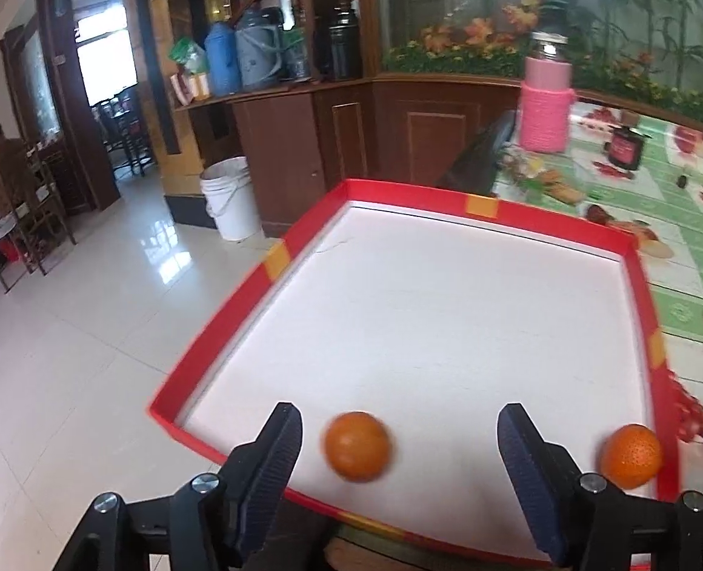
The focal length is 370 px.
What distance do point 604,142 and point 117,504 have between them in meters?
0.66

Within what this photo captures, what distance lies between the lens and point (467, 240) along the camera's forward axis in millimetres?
294

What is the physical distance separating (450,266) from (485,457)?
5.86 inches

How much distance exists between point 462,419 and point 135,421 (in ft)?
4.21

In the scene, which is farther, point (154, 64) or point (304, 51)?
point (154, 64)

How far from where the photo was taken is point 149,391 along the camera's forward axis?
1182mm

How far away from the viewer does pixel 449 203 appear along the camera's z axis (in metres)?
0.31

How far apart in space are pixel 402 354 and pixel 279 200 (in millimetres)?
1588

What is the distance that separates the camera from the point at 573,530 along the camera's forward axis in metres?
0.05

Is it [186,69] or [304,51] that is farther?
[186,69]

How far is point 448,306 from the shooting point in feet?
0.78

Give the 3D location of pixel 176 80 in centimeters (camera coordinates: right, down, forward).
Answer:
(-89.1, -100.9, 149.7)

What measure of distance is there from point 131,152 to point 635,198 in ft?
14.62

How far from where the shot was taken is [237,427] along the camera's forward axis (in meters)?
0.18

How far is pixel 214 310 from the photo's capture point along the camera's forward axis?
1483 millimetres

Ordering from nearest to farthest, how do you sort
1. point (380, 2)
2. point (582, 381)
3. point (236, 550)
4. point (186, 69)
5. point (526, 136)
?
point (236, 550) → point (582, 381) → point (526, 136) → point (380, 2) → point (186, 69)

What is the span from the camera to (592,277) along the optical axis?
248 mm

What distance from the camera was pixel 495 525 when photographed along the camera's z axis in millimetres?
131

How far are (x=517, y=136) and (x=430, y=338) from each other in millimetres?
477

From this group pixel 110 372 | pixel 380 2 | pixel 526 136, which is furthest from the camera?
pixel 110 372

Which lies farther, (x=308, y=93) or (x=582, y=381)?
(x=308, y=93)

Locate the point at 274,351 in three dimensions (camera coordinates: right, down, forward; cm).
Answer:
(-4.7, 3.9, 22.2)

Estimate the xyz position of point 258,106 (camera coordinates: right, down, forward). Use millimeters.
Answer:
(-403, -741, 1403)
